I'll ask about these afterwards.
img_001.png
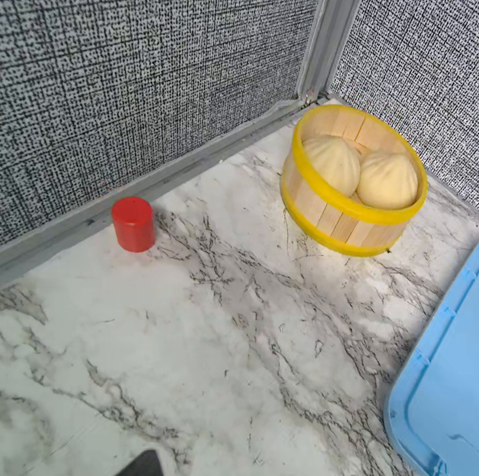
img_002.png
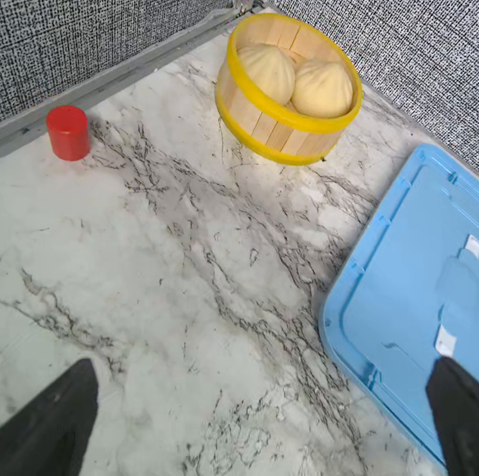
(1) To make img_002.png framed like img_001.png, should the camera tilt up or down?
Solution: up
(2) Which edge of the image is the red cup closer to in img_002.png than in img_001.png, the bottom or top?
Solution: top
